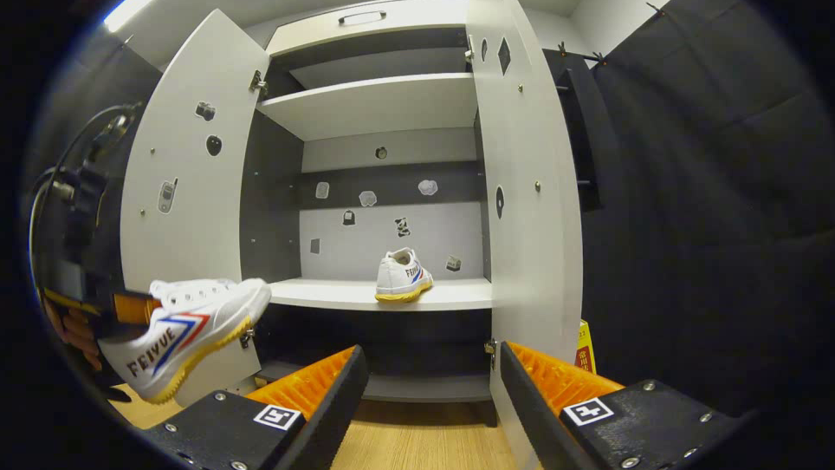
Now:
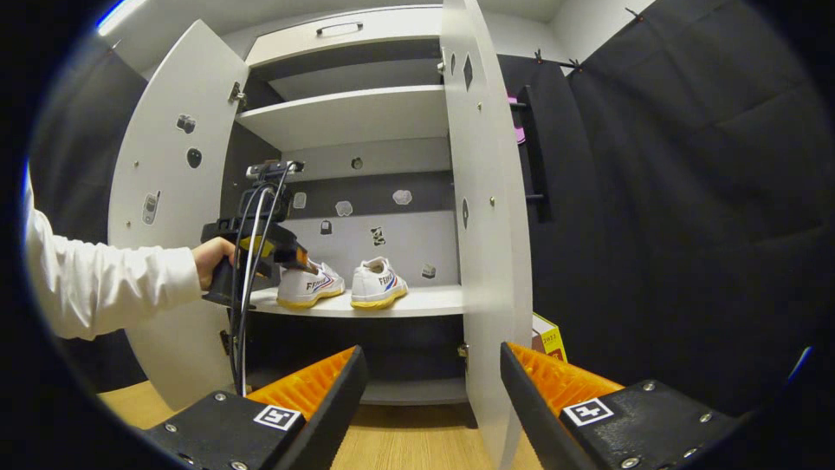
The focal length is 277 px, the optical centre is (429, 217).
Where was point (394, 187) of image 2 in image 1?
[419, 177]
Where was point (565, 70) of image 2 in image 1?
[589, 63]
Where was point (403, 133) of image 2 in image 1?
[429, 123]
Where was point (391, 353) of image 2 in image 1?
[416, 348]
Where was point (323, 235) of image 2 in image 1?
[346, 225]
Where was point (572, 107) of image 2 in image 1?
[597, 100]
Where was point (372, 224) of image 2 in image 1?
[397, 214]
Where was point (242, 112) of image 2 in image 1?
[264, 100]
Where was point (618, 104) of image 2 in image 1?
[643, 98]
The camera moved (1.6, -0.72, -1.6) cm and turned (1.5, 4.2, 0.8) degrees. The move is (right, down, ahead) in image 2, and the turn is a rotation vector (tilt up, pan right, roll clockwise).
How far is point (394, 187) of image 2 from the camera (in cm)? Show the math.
Match in image 1: (419, 177)
Lens distortion: small
Corrected for the turn = (419, 177) rotated by (-1.5, -4.2, -0.8) degrees = (398, 184)
Disparity in x = 398 - 394 = 4 px, too small to triangulate
Estimated depth ~ 74.2 cm
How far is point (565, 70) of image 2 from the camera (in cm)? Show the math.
Match in image 1: (589, 63)
Lens distortion: too large to triangulate
Estimated depth ~ 103.4 cm
